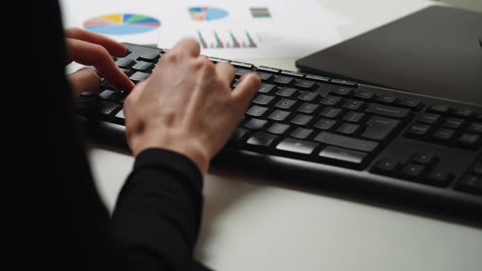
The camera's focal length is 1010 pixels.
- For the log: distance between the enter key at (380, 127) and the keyboard key at (346, 142)? Use centimeters.
- Roughly 3.6 centimetres
- Figure out the length of the keyboard key at (346, 142). Use centimeters.
- Roughly 4.4 centimetres
